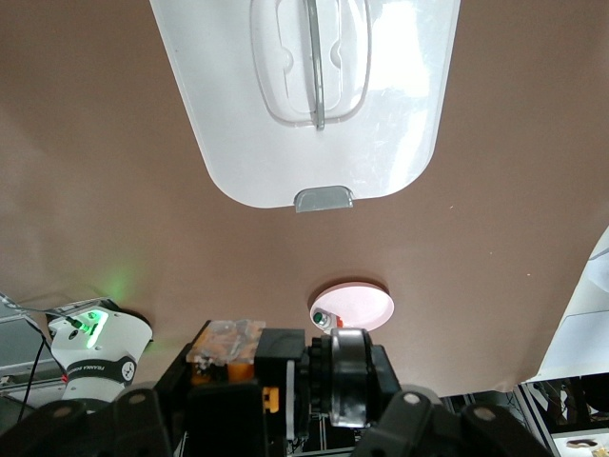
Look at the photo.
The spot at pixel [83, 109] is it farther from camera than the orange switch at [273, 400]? Yes.
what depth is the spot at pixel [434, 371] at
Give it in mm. 1096 mm.
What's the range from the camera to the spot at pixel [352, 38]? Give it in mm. 300 mm.
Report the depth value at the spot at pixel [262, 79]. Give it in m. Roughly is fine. 0.32 m.
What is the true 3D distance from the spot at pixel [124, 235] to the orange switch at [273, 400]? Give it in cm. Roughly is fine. 61 cm.
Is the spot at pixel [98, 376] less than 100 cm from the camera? Yes.
